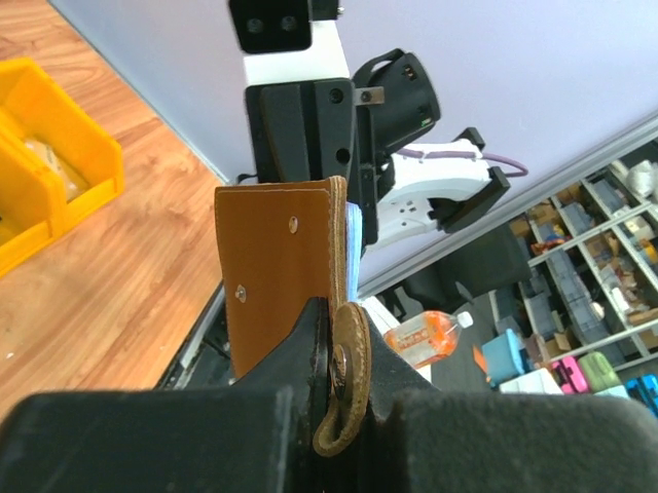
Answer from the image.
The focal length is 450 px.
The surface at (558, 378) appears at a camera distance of 13.2 feet.
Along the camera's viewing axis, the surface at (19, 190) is 1.5 feet out.
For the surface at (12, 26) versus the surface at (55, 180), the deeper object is the surface at (12, 26).
